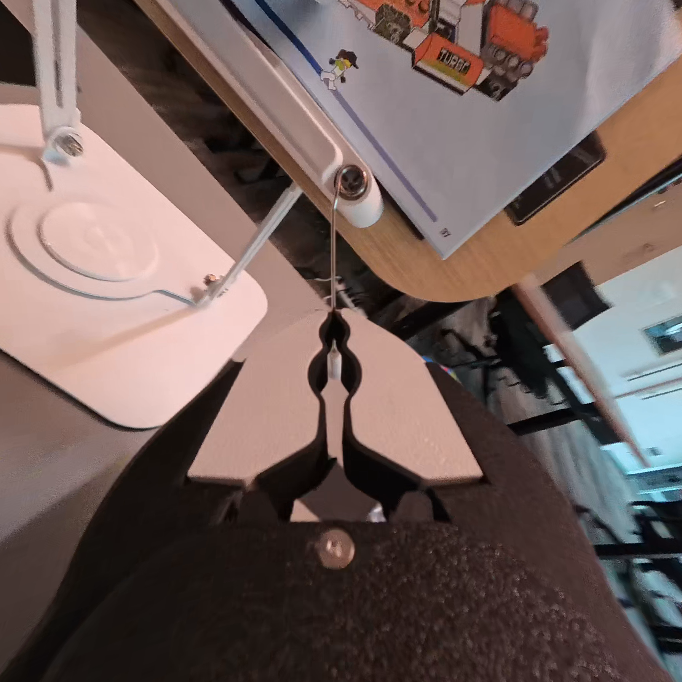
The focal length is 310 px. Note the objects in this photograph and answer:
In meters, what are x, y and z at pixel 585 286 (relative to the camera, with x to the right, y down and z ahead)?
(1.670, -0.382, 2.123)

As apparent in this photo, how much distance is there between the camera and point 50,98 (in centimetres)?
16.8

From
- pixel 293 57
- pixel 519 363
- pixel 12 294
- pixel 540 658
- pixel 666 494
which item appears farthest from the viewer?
pixel 666 494

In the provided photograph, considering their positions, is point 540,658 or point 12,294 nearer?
point 540,658

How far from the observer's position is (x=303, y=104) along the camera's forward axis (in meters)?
0.089

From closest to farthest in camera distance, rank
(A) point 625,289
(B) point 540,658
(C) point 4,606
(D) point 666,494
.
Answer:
(B) point 540,658, (C) point 4,606, (A) point 625,289, (D) point 666,494

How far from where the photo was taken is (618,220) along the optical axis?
4065mm

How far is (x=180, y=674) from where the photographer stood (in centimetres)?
3.9

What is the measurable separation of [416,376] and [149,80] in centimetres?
213.5

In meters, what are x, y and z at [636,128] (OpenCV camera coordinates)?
(0.103, -0.074, 0.107)

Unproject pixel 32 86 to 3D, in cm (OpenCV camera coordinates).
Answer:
(-24.0, -19.8, 22.7)

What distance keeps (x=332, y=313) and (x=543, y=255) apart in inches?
3.50

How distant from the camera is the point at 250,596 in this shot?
0.148 ft

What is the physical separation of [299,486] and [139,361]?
0.167m

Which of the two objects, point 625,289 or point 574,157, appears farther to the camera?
point 625,289

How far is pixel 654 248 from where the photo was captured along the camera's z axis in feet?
11.695

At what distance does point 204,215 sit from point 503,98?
0.268 metres

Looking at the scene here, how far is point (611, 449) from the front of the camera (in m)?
4.932

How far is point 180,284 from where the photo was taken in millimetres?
232

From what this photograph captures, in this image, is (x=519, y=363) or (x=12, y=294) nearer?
(x=12, y=294)

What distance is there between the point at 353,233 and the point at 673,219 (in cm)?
533.5

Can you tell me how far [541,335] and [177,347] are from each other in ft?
5.373

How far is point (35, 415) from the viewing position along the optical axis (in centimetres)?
15.0
